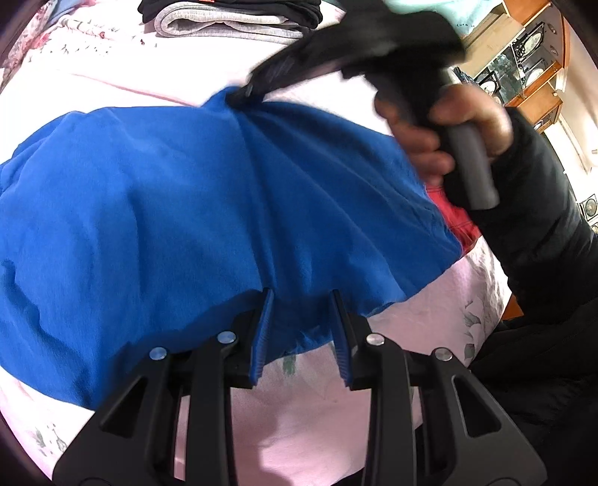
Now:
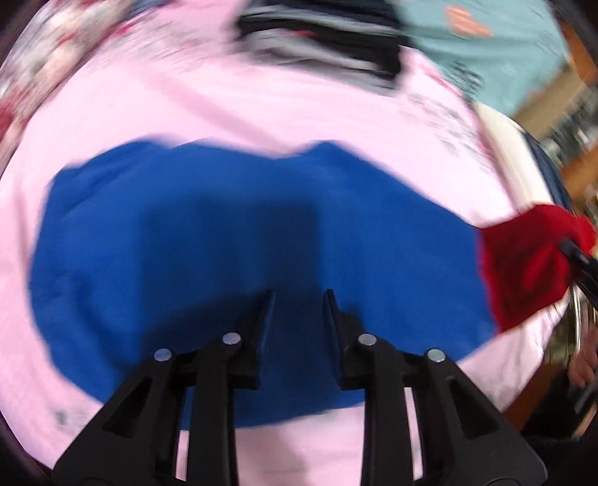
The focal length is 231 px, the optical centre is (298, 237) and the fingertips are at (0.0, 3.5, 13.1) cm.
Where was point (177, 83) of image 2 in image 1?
[90, 65]
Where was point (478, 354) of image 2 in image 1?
[447, 276]
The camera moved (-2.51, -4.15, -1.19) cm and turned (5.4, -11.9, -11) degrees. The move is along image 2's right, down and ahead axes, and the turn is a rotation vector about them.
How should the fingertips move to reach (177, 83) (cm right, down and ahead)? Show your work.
In image 1: (90, 65)
Lens distortion: too large to triangulate
Depth ≈ 19.6 cm
Right of the camera ≈ -14.1 cm
Down from the camera ≈ -18.0 cm
From the fingertips = (right, down, depth) - fingertips = (-14.1, -18.0, 19.6) - (0.0, 3.5, 13.1) = (-14.1, -21.5, 6.5) cm
Between the fingers? no
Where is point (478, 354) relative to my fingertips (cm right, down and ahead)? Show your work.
In image 1: (447, 276)
Lens distortion: too large to triangulate
Depth ≈ 17.2 cm
Right of the camera ≈ 20.3 cm
Down from the camera ≈ 13.2 cm
From the fingertips = (right, down, depth) - fingertips = (20.3, 13.2, 17.2) - (0.0, 3.5, 13.1) = (20.3, 9.7, 4.1) cm
Between the fingers? no
